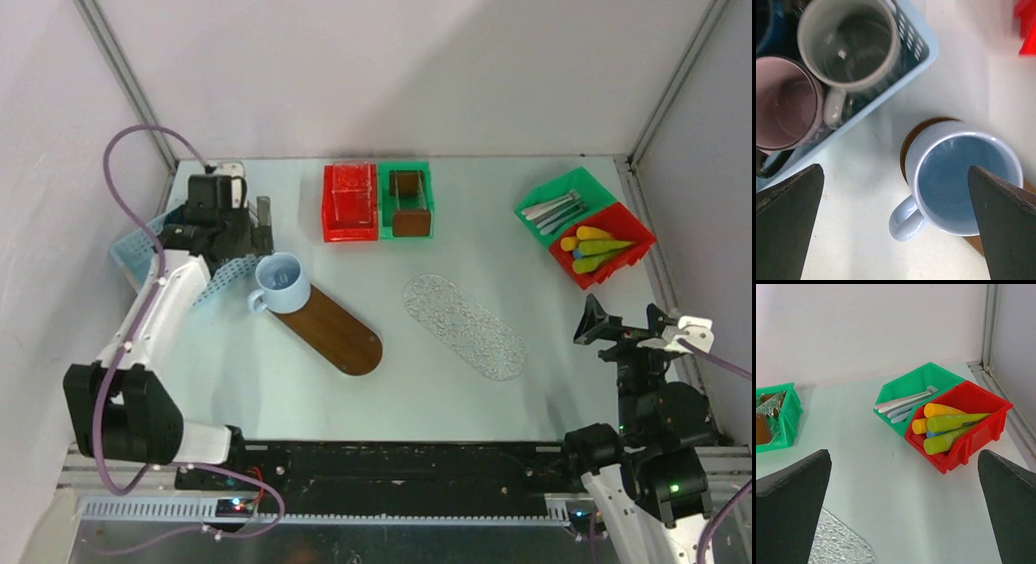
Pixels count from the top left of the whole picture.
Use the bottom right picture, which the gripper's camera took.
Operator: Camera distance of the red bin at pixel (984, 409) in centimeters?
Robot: around 50.4 cm
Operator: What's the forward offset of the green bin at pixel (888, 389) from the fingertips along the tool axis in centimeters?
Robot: around 34.6 cm
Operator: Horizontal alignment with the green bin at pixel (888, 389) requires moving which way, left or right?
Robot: left
